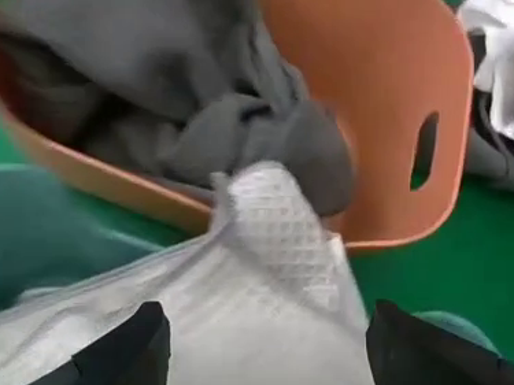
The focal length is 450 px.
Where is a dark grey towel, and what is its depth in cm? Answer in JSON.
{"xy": [162, 87], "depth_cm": 25.2}
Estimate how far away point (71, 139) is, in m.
0.281
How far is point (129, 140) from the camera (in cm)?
28.1
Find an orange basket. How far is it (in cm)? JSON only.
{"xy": [378, 51], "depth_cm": 31.9}
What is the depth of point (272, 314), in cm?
19.9
